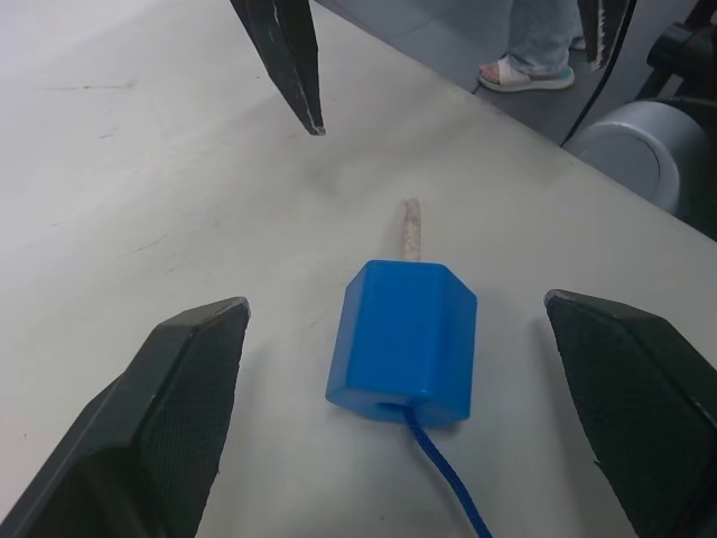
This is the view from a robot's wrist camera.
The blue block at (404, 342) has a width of 0.030m.
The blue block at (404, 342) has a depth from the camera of 0.087m.
